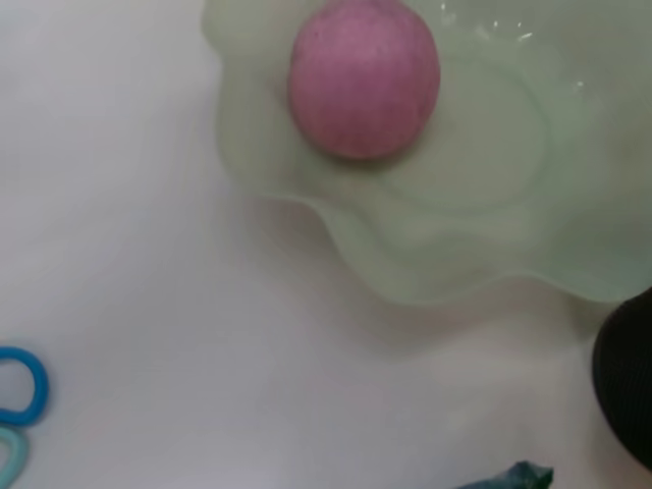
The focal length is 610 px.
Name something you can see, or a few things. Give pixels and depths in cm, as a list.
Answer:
- scissors (15, 409): 23.2 cm

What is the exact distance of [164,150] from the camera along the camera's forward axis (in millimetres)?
288

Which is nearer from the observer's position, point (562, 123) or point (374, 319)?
point (374, 319)

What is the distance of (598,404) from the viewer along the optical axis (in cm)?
23.6

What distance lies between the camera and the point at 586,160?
0.932 feet

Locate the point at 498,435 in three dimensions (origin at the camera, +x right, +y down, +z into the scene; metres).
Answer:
(0.061, 0.070, 0.228)

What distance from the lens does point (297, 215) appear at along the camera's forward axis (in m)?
0.273

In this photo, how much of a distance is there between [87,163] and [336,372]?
0.150 metres

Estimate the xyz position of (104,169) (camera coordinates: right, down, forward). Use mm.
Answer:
(-104, -35, 283)

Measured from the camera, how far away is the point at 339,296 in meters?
0.254

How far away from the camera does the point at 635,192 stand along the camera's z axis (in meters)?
0.262

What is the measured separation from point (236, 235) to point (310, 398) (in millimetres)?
79

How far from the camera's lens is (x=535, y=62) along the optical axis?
310 mm

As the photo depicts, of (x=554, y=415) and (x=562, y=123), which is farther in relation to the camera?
(x=562, y=123)

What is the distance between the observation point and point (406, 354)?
24.3 centimetres

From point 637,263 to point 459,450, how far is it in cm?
9.4

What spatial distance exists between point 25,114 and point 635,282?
0.274 m
